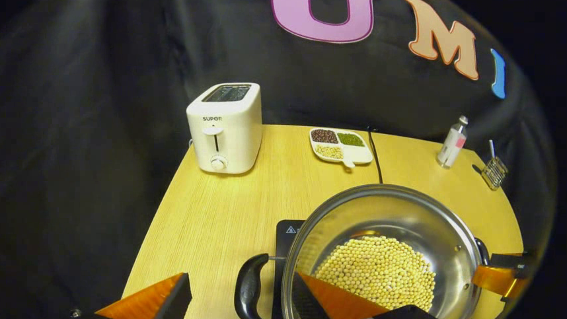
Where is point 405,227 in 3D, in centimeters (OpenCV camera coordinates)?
(18.1, 9.9, 25.4)

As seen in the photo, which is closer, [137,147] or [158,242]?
[158,242]

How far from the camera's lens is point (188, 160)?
49.3 centimetres

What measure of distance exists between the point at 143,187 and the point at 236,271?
0.305 m

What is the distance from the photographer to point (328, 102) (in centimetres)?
62.3

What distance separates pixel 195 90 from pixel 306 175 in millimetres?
449

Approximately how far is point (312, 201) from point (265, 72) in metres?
0.424

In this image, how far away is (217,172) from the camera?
1.494ft

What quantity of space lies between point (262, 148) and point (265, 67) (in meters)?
0.269

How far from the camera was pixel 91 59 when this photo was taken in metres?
0.219

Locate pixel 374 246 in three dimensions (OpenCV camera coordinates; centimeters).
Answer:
(13.1, 12.5, 24.9)

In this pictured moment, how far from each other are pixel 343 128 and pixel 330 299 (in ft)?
2.114

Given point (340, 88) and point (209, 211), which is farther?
point (340, 88)

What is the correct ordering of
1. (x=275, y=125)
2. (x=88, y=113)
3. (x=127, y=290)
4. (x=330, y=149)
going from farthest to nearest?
(x=275, y=125)
(x=330, y=149)
(x=88, y=113)
(x=127, y=290)

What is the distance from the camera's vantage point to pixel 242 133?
400 millimetres

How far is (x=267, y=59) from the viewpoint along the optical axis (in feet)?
1.766

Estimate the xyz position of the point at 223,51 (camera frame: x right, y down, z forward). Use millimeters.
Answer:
(-150, -359, 520)

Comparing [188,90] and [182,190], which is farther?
[188,90]

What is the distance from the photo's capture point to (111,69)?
27.7 centimetres

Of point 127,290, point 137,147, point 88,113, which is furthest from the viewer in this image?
point 137,147

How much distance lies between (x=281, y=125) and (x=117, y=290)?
66.8 centimetres

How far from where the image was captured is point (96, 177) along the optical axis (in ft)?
0.860

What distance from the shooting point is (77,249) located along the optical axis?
190 millimetres
